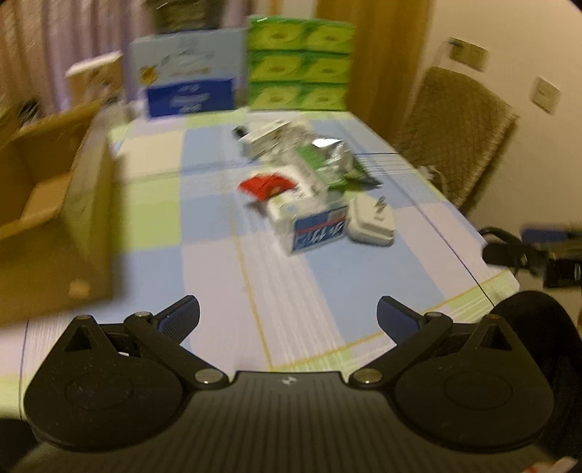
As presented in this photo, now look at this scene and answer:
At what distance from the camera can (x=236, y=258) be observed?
0.324 m

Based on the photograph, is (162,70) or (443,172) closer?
(162,70)

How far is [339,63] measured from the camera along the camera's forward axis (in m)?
0.577

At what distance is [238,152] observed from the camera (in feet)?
1.638

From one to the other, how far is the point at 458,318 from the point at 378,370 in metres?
0.295

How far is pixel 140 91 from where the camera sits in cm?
52.8

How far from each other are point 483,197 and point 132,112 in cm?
118.0

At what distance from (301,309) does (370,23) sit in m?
0.931

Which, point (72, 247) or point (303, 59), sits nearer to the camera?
point (72, 247)

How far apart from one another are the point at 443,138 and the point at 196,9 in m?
0.877

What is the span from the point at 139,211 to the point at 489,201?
3.323 ft

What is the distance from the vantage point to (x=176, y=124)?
1.913 feet

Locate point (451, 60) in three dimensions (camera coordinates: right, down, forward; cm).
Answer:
(61.1, -64.3, 73.1)

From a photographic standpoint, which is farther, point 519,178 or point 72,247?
point 519,178

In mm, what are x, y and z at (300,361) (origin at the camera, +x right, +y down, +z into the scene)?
(11, 124, 240)

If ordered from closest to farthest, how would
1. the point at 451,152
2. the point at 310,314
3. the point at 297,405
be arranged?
1. the point at 297,405
2. the point at 310,314
3. the point at 451,152

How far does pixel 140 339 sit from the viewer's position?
2.83 inches

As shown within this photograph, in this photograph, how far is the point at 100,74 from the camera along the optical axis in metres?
0.435

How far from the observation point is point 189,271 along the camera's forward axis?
0.996ft

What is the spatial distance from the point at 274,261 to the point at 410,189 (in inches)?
11.82

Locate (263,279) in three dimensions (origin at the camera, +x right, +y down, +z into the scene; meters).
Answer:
(-0.029, 0.054, 0.304)

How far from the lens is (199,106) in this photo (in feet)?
1.965

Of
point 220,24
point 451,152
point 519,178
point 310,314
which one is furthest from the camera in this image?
point 451,152
